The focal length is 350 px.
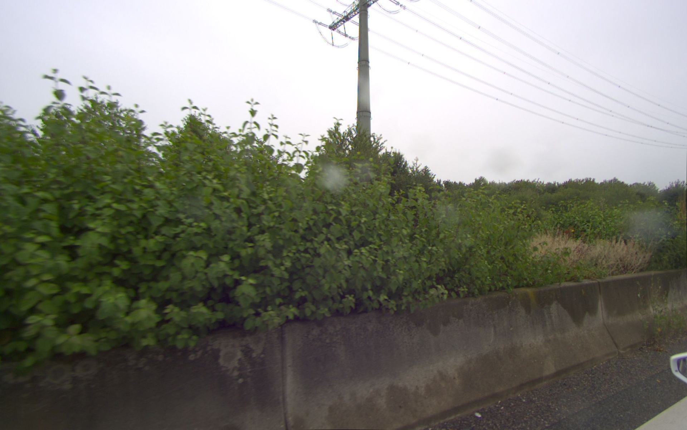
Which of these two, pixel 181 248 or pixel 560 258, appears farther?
pixel 560 258

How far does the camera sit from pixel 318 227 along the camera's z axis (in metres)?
2.60

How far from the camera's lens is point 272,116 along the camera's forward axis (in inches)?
104

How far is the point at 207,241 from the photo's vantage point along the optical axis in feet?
6.76

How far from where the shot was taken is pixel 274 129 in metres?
2.69

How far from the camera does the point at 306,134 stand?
2379 millimetres

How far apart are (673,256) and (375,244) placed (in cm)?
563

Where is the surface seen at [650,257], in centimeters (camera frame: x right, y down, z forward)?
(484, 60, 559)

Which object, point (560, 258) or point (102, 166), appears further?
point (560, 258)

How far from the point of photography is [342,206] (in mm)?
2757

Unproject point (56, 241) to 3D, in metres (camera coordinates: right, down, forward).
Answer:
(-1.48, 0.12, 1.80)

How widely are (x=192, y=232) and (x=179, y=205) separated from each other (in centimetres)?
24

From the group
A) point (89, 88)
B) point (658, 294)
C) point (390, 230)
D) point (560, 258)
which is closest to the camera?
point (89, 88)

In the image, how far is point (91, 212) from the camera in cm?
183

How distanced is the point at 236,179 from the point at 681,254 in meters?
6.80

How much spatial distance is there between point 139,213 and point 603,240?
7.10 metres

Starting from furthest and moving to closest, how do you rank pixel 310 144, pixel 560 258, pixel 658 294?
pixel 658 294 > pixel 560 258 > pixel 310 144

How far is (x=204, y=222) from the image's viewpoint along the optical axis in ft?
6.52

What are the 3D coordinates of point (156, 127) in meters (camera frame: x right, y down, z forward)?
(-1.13, -0.51, 2.09)

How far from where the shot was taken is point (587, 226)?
681cm

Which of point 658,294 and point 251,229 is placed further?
point 658,294

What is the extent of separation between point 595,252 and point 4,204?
255 inches

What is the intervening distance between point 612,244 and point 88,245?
645 cm
